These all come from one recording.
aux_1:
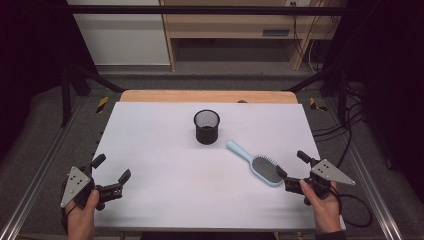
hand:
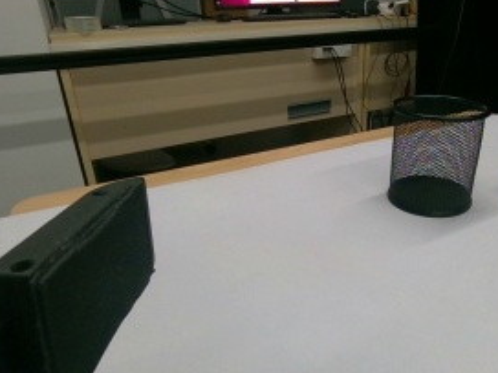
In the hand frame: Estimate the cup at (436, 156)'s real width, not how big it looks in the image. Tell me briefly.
I'd estimate 7.7 centimeters.
